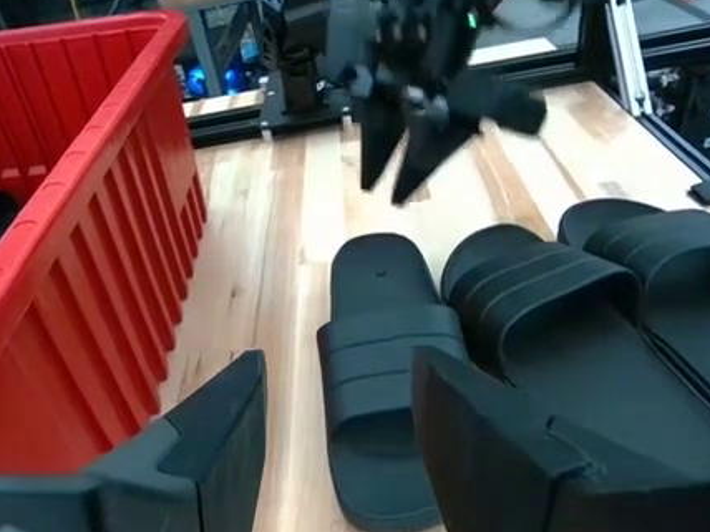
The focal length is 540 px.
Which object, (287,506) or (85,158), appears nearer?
(85,158)

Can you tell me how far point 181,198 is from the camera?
1.545 feet

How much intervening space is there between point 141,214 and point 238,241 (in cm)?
18.5

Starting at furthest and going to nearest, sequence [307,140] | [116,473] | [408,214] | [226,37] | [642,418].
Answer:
[226,37], [307,140], [408,214], [642,418], [116,473]

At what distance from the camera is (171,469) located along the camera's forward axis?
0.06 metres

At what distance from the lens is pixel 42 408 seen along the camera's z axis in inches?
8.31

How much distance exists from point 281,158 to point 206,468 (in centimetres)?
64.6

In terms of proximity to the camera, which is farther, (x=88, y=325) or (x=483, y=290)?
(x=483, y=290)

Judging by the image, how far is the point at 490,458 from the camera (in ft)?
0.24

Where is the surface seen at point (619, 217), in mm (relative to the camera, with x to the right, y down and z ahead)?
(200, -36, 435)

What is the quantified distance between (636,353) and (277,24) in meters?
0.53

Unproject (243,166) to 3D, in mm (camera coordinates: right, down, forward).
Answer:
(-144, -127, 678)

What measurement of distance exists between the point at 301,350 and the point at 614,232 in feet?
0.78

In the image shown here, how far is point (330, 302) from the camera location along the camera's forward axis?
0.42 m

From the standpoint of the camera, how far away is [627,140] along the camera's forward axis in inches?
23.54

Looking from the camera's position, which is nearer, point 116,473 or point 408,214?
point 116,473

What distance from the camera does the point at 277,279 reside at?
48.5 cm

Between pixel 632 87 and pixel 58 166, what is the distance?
0.62 meters

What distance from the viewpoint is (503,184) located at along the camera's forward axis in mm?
561

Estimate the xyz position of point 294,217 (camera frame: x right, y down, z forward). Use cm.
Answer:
(-6.5, -5.0, 56.4)

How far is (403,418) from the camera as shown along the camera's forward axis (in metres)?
0.31

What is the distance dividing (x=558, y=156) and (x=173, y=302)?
0.42 metres

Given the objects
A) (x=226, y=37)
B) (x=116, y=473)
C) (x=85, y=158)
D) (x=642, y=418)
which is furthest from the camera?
(x=226, y=37)
